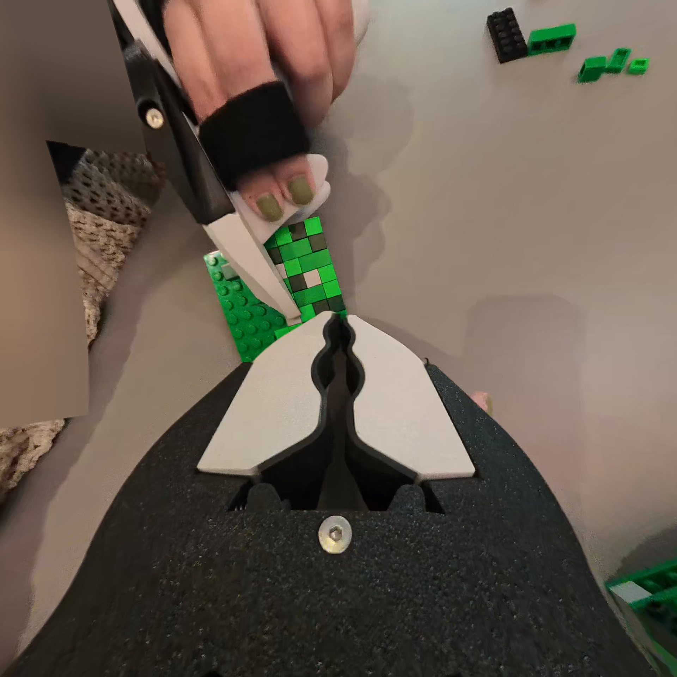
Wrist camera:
I'd like the distance from the camera to the spot at pixel (367, 209). Tell me briefly. Depth: 0.180 meters.
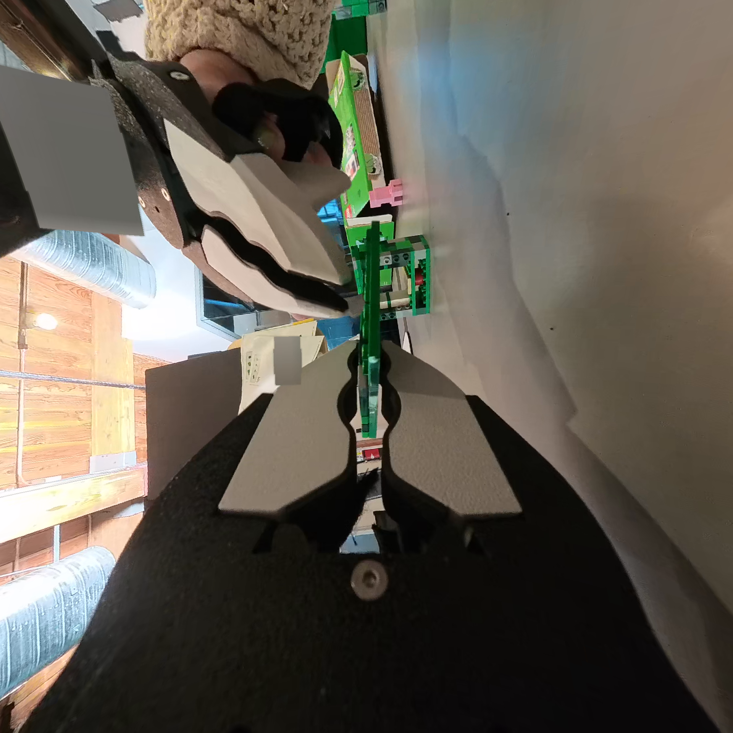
I'd like the distance from the camera to the spot at pixel (655, 422). Tell me briefly. Depth: 0.063 meters.
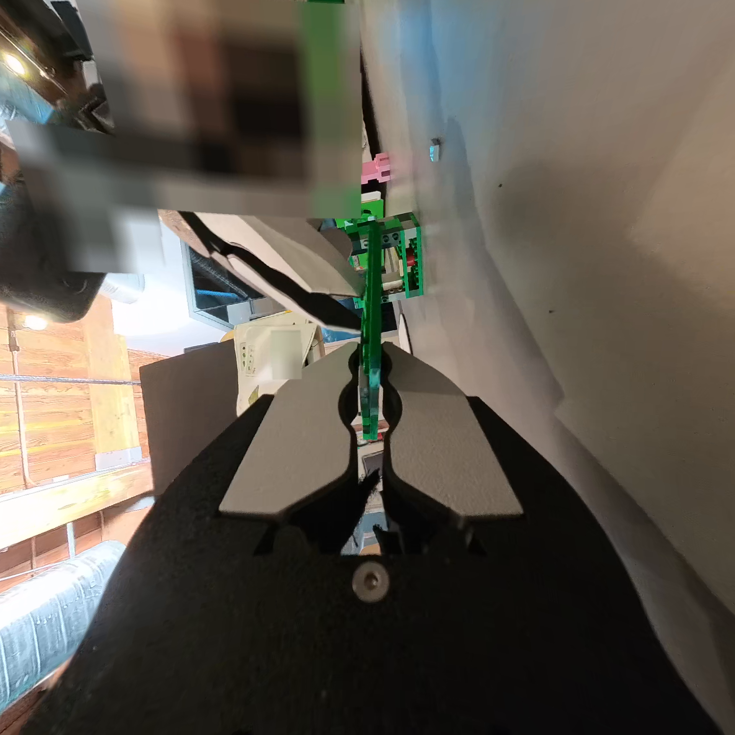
I'd like the distance from the camera to the spot at pixel (469, 437). Tell me briefly. Depth: 0.081 meters.
